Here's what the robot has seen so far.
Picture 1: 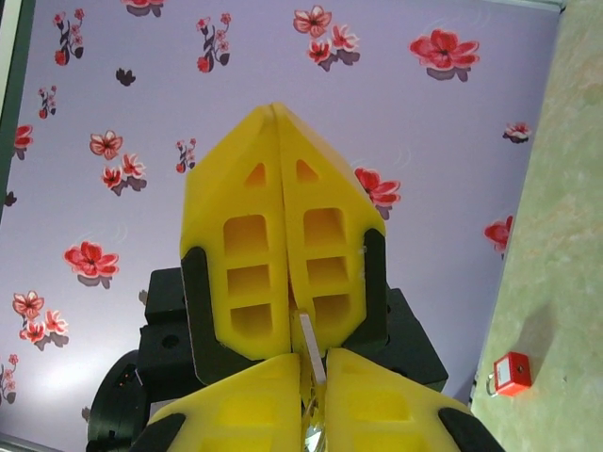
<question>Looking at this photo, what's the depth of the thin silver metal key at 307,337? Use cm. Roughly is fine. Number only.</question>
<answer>9</answer>
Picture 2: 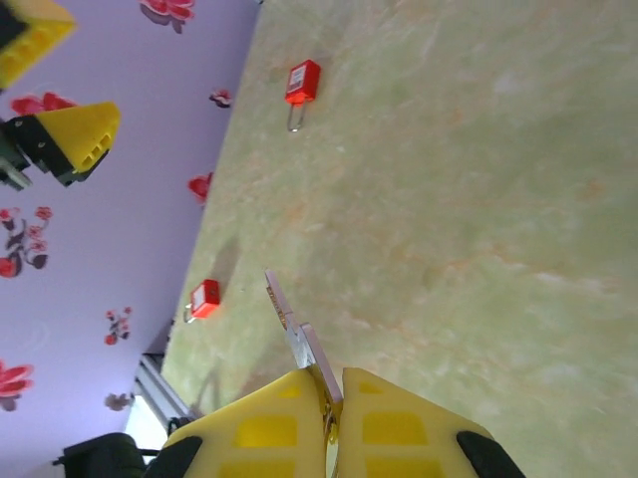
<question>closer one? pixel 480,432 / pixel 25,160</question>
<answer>pixel 480,432</answer>
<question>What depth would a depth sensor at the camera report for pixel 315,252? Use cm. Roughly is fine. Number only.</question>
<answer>40</answer>
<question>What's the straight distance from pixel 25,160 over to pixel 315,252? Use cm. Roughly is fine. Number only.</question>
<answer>25</answer>
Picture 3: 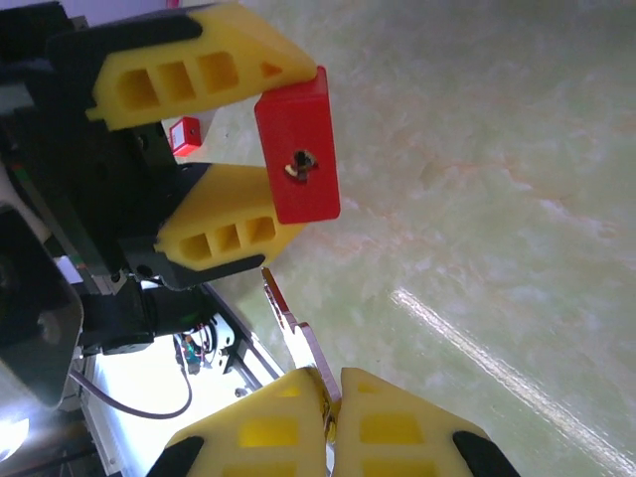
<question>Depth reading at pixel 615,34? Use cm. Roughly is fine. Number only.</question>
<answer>20</answer>
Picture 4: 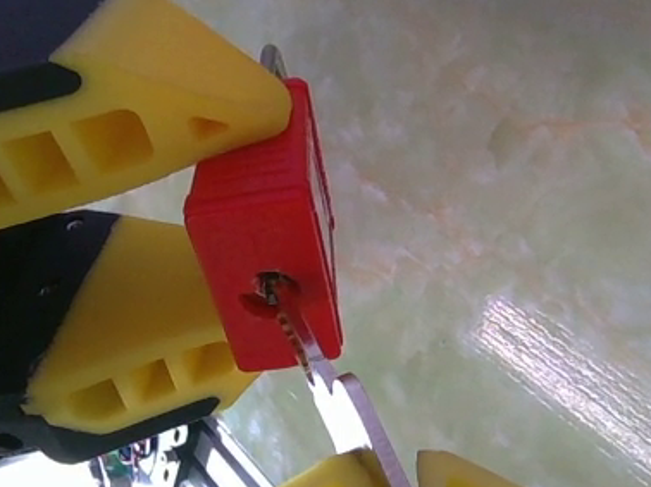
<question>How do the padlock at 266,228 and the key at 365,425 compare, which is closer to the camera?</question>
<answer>key</answer>
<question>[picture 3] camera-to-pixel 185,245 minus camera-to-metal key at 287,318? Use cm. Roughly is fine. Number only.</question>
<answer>4</answer>
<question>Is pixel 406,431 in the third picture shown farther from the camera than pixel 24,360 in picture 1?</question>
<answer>No.</answer>
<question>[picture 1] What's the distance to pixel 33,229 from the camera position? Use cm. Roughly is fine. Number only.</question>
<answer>73</answer>
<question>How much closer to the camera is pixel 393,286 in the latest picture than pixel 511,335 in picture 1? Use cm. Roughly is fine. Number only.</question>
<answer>15</answer>
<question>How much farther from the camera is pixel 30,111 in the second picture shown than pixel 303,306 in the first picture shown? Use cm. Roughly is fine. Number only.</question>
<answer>47</answer>
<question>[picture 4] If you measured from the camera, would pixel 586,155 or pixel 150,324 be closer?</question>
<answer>pixel 150,324</answer>
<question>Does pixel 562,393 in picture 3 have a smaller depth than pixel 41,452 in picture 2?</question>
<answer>Yes.</answer>
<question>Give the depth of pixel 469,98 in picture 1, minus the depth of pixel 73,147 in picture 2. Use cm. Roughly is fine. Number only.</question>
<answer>34</answer>
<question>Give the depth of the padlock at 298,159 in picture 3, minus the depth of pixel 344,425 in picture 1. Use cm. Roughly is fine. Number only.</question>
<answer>5</answer>
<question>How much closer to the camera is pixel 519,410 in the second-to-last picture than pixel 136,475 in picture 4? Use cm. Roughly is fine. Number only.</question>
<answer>26</answer>
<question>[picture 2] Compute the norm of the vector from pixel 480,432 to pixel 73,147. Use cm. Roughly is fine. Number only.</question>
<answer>34</answer>
